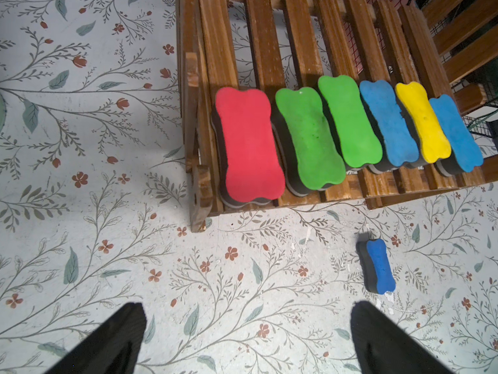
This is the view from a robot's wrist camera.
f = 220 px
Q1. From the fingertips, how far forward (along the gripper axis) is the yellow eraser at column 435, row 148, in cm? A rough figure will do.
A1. 11 centimeters.

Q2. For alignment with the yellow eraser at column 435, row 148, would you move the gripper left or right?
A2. Right.

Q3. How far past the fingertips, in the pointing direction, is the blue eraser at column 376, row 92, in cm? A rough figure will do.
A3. 13 centimeters.

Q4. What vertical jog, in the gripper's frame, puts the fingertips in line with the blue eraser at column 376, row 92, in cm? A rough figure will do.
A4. The up/down move of the end effector in its own frame that lines it up with the blue eraser at column 376, row 92 is 7 centimeters up.

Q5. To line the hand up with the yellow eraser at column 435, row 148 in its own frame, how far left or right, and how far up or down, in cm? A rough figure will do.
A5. Go 16 centimeters to the right and 3 centimeters up.

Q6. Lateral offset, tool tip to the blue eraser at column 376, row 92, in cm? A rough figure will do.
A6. Right 11 centimeters.

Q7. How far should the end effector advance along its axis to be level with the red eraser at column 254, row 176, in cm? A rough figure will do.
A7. 5 centimeters.

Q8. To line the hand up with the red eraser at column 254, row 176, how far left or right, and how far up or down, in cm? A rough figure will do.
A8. Right 1 centimeter, up 4 centimeters.

